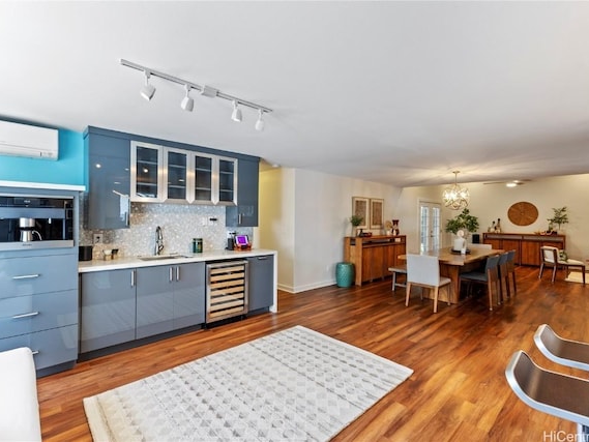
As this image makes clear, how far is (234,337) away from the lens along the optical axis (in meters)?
3.37

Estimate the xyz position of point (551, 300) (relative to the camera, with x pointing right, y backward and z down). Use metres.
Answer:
(4.29, -5.00, 1.33)

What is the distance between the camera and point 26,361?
1594 mm

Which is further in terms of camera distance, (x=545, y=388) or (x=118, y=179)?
(x=118, y=179)

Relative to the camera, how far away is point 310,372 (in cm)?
261

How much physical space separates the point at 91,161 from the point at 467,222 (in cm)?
1011

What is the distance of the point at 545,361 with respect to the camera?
288 centimetres

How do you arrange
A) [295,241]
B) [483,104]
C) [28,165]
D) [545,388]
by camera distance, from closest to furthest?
[545,388] < [483,104] < [28,165] < [295,241]

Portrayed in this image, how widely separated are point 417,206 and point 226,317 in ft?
22.1

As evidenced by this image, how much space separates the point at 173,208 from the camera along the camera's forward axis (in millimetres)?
3905

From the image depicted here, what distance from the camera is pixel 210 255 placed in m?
3.79

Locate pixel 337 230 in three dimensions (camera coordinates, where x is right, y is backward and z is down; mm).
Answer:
(900, -6219, 195)

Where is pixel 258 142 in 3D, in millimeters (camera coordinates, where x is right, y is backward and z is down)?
(-431, -3604, -938)

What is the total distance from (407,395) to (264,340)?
155 centimetres

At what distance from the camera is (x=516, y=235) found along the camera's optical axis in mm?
8785

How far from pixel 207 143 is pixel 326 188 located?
2.86 metres

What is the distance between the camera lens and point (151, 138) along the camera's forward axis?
340cm

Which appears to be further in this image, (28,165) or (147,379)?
(28,165)

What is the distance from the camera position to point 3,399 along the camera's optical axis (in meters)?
1.31

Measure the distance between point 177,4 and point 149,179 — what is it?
2.46 meters

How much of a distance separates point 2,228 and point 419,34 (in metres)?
3.22

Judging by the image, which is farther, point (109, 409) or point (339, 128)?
point (339, 128)

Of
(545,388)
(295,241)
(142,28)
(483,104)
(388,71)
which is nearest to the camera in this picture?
(545,388)
